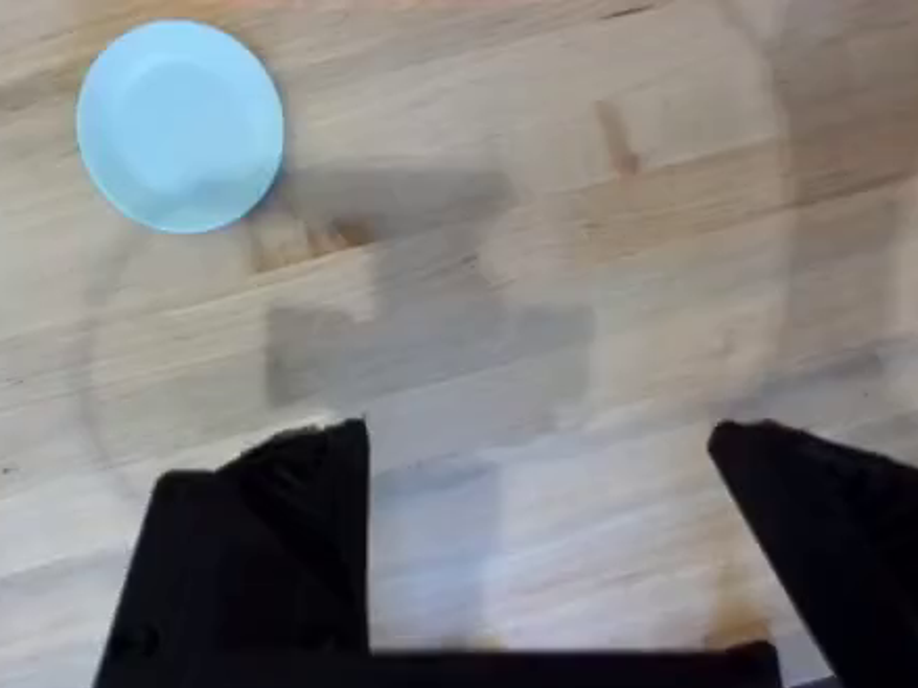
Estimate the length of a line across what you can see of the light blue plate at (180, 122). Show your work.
Actual span ≈ 11.5 cm
Opposite edges: (76, 127), (283, 127)
Span in the image = 283 - 76 = 207 px
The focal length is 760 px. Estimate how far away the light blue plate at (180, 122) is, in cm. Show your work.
Depth = focal length × actual span / span in the image = 760 × 11.5 / 207 = 42.2 cm
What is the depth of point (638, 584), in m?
0.497
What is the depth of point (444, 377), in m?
0.468
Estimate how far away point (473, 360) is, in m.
0.467
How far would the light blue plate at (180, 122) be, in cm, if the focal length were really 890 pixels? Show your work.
Depth = focal length × actual span / span in the image = 890 × 11.5 / 207 = 49.4 cm
